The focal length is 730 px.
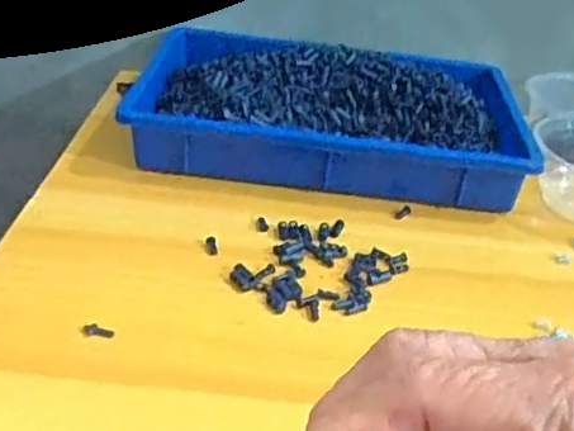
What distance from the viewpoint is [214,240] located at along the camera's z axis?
1.884ft

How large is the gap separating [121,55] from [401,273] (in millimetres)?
474

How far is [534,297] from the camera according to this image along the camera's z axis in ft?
1.81

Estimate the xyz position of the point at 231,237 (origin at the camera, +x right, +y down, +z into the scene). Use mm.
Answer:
(-44, 18, 579)

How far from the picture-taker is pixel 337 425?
18.7cm

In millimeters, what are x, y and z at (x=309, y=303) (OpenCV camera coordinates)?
(16, 63, 518)

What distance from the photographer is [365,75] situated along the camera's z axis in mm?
755

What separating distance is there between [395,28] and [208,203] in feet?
1.09

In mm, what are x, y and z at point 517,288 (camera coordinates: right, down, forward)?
(179, 57, 560)

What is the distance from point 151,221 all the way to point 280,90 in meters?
0.22

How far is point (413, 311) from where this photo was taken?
0.52m

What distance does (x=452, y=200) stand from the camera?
2.138 feet

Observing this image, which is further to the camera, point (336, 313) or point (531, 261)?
point (531, 261)

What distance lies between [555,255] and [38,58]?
0.62 meters

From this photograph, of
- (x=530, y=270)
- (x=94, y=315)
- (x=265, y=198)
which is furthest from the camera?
(x=265, y=198)

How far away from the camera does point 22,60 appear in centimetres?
87.2

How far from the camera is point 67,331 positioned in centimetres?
47.4

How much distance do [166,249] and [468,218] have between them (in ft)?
0.87

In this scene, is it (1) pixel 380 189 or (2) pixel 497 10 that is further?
(2) pixel 497 10

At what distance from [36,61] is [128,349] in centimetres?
52.1

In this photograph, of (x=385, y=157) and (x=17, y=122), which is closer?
(x=385, y=157)

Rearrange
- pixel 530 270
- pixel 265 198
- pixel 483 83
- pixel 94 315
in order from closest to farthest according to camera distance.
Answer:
pixel 94 315 → pixel 530 270 → pixel 265 198 → pixel 483 83

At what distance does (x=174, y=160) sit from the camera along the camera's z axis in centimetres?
65.6
